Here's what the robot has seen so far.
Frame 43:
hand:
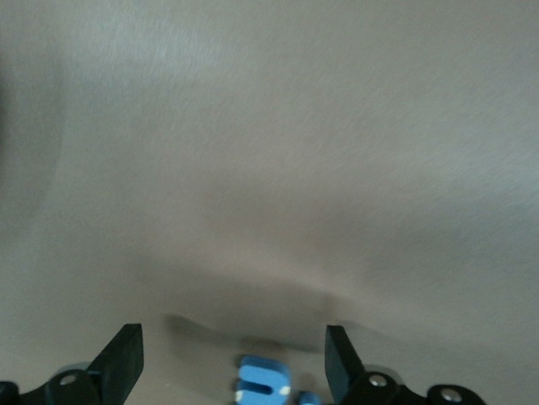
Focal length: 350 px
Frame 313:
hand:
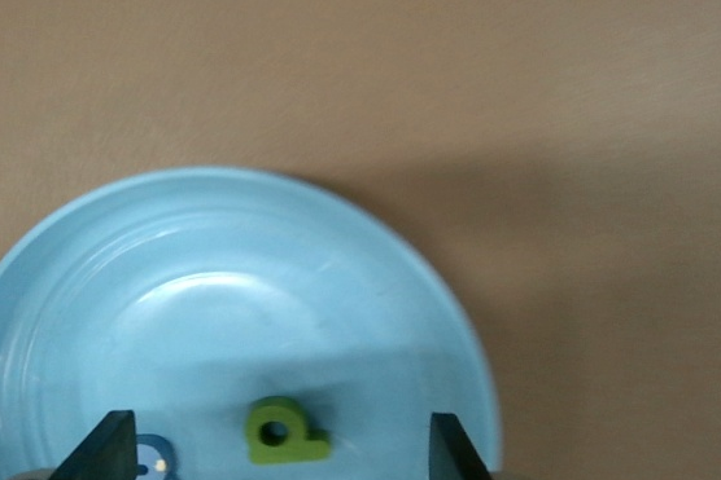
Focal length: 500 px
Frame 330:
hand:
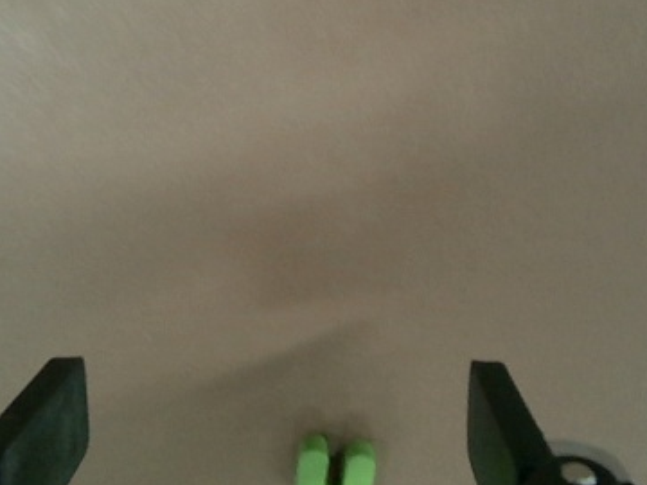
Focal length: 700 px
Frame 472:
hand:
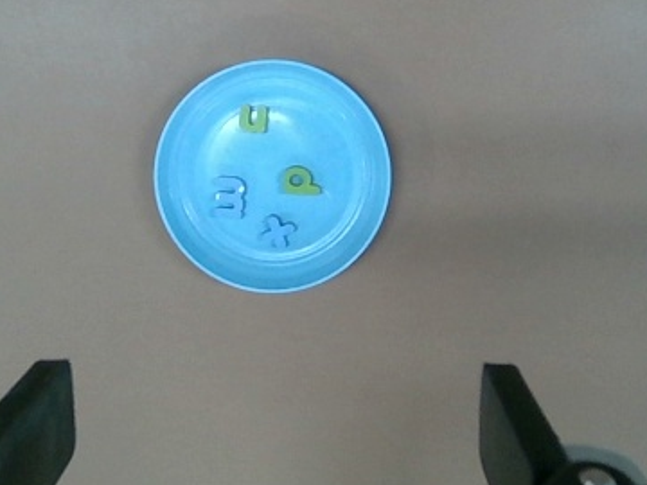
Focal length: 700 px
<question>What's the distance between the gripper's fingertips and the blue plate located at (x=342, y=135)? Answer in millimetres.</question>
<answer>449 millimetres</answer>
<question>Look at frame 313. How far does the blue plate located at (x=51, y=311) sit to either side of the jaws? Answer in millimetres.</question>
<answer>92 millimetres left</answer>
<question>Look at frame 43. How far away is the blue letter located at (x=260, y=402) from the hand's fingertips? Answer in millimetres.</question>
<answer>27 millimetres</answer>
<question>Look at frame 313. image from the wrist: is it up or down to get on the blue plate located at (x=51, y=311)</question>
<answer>up</answer>
